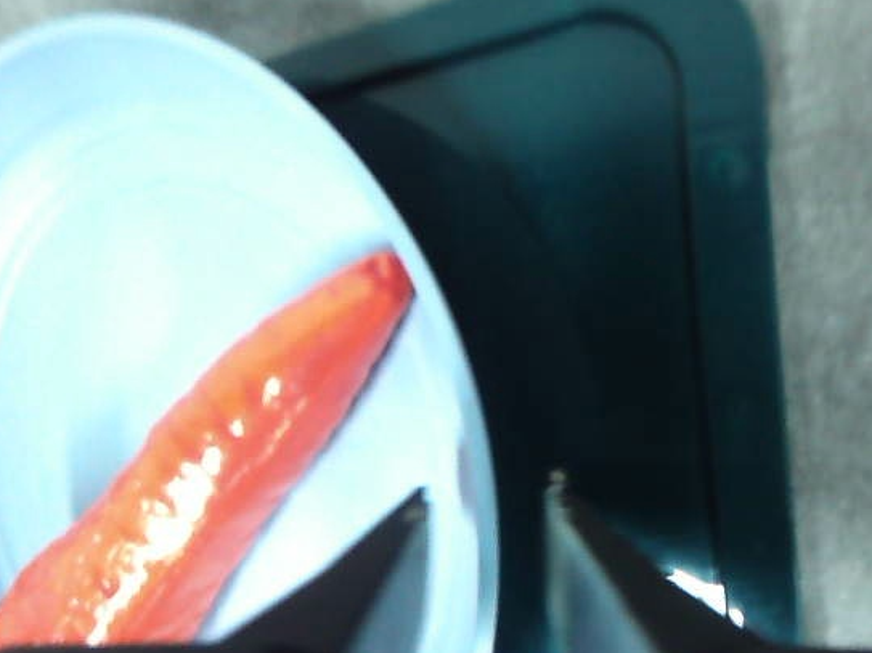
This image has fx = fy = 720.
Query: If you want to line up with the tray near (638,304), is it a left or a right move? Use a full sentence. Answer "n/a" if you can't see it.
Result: To reach the tray near (638,304), the hand has to go right.
